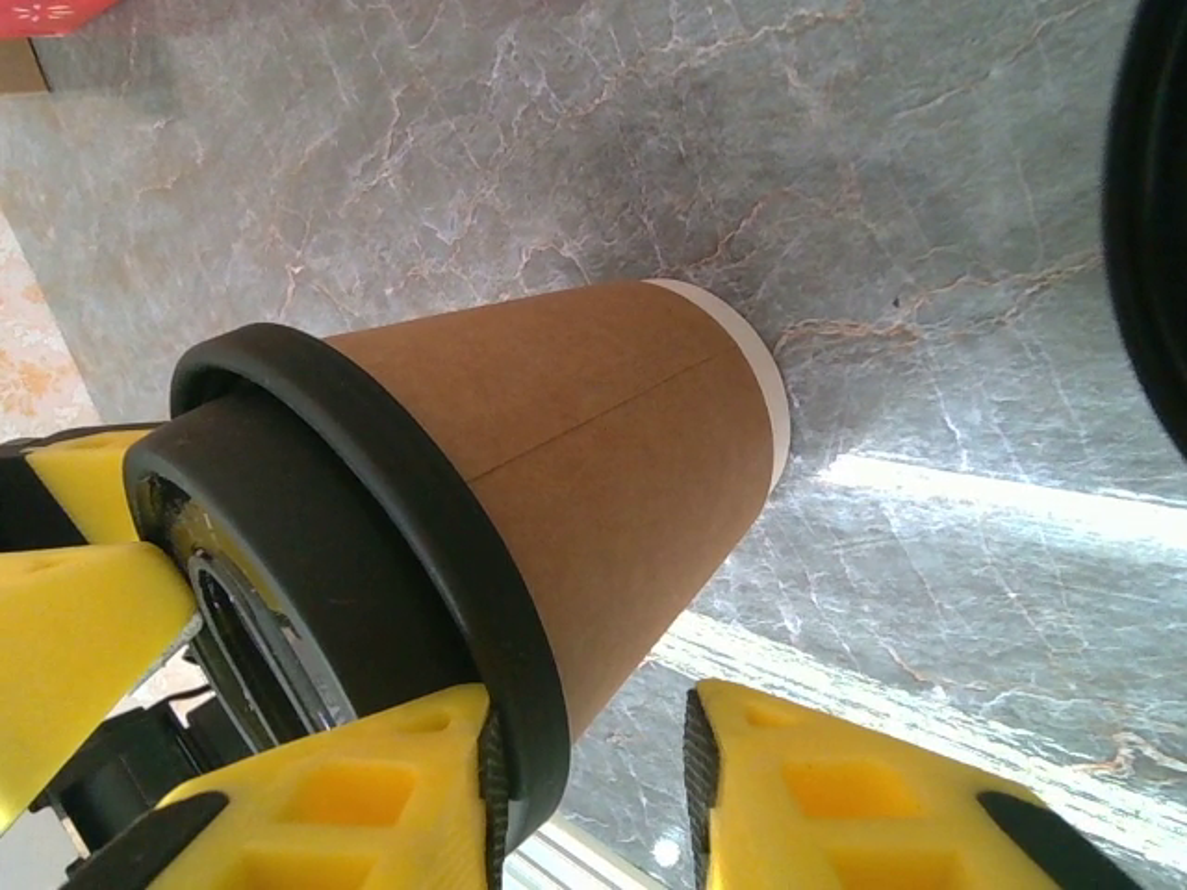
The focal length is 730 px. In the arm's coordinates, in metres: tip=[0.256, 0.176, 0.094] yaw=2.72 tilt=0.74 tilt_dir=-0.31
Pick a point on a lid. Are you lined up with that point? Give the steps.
Lid: at (353, 538)
Spot straight below the gripper: (603, 711)
Gap right in the picture ≈ -0.024 m
Gap up in the picture ≈ 0.026 m
Picture right, in the arm's axes = (cos(yaw), sin(yaw)) = (cos(2.72), sin(2.72)) = (-0.912, 0.409)
Picture up, in the arm's axes = (-sin(yaw), cos(yaw)) = (-0.409, -0.912)
Move = gap right × picture right + gap up × picture up = -0.024 × (-0.912, 0.409) + 0.026 × (-0.409, -0.912) = (0.011, -0.034) m
Target = tip + move = (0.256, 0.176) + (0.011, -0.034) = (0.267, 0.142) m
Length of the move = √(0.011² + (-0.034)²) = 0.036 m
Lined up (within 0.02 m)? 0.036 ≥ 0.02, so no
